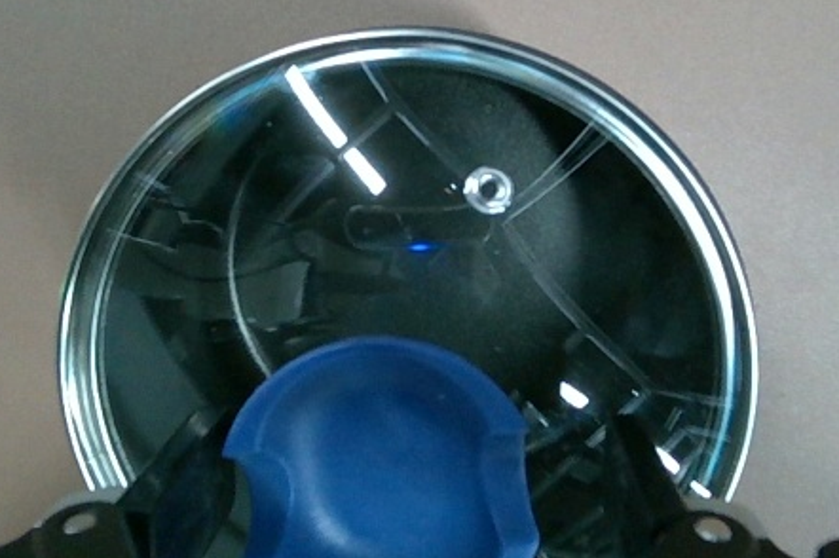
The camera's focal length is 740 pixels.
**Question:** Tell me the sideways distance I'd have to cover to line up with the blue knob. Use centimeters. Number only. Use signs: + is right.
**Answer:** -0.5

